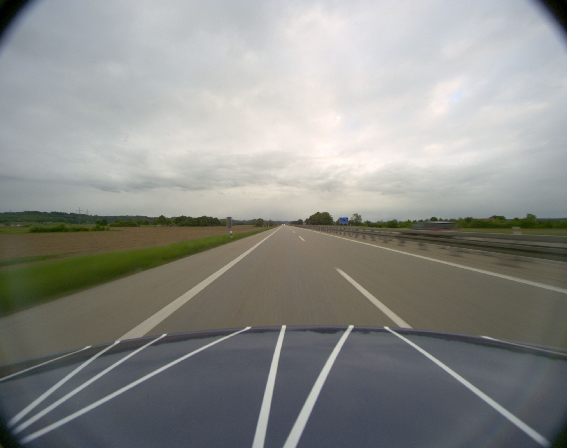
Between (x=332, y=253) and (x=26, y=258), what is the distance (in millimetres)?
24774

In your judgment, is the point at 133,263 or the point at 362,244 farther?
the point at 362,244

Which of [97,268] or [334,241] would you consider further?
[334,241]

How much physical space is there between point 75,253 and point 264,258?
23125 mm

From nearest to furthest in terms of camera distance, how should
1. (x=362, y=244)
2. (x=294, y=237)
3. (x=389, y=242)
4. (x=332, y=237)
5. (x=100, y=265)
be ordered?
(x=100, y=265), (x=362, y=244), (x=389, y=242), (x=332, y=237), (x=294, y=237)

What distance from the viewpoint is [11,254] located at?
19749 millimetres

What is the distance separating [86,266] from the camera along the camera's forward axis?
678 centimetres

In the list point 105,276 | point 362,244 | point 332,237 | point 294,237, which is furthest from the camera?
point 294,237

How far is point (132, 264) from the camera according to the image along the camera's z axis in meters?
7.54

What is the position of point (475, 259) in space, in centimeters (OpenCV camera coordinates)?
(818, 141, 854)

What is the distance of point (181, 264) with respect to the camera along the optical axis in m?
9.02

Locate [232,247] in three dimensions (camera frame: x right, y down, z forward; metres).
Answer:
(-3.89, 1.62, 14.84)

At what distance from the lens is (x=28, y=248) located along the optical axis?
24798 millimetres

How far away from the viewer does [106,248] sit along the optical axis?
24.4m

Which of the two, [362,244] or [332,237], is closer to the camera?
[362,244]

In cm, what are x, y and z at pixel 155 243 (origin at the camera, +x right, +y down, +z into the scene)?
(-1981, 264, 3050)

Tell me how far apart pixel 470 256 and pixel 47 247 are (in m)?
42.3

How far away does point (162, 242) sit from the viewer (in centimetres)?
3218

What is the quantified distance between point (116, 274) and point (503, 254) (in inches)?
492

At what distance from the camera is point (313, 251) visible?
11.4 metres

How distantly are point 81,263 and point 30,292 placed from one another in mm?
2982

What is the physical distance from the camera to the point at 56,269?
6290 mm

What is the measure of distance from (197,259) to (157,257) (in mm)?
1802
